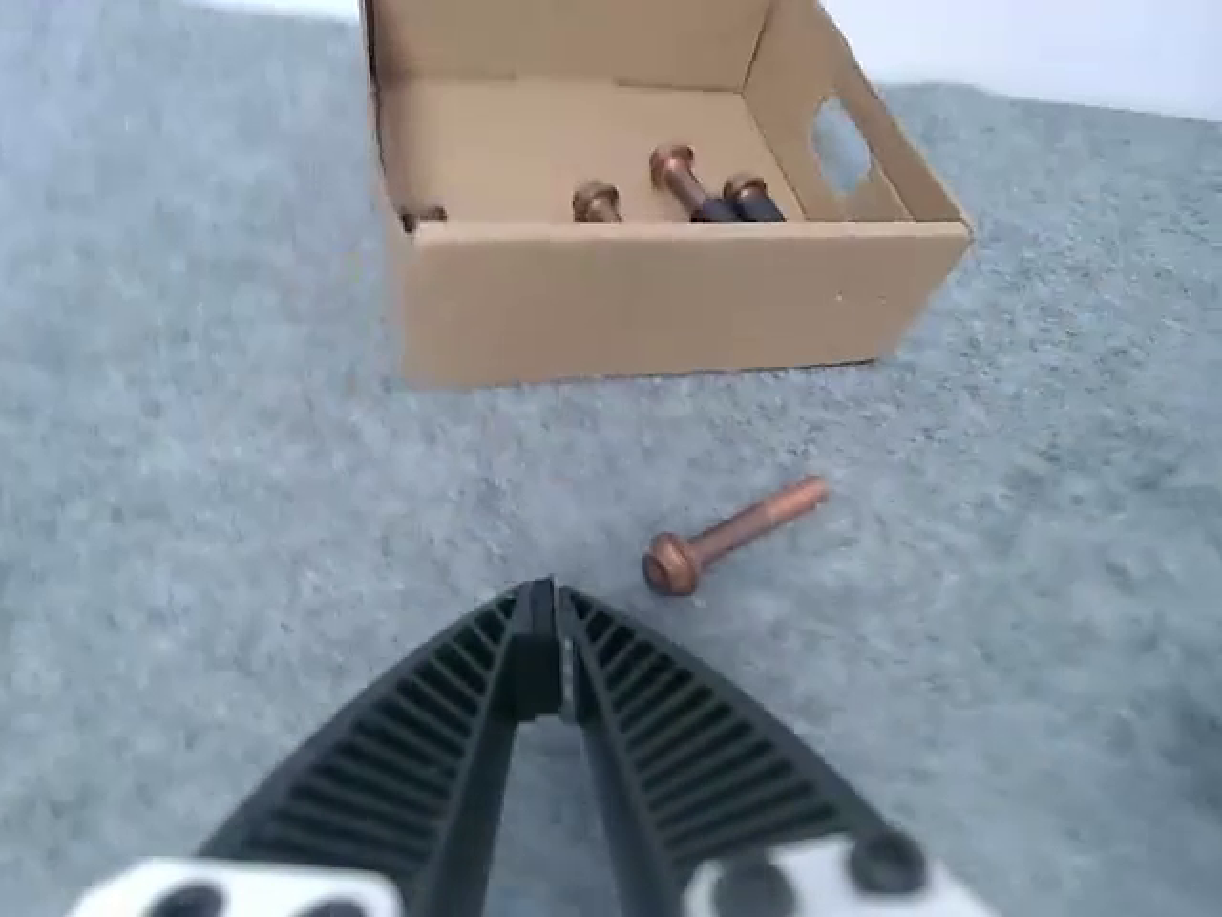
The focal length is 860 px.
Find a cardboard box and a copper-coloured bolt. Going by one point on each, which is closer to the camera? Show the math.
Cardboard box: at (506, 100), depth: about 39.4 cm
Copper-coloured bolt: at (596, 201), depth: about 34.3 cm
Depths: 34.3 < 39.4
Closer to the camera: copper-coloured bolt
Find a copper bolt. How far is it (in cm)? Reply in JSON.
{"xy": [673, 564], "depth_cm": 25.5}
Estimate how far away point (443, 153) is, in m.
0.363
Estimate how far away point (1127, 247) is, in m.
0.434
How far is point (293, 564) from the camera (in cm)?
24.7
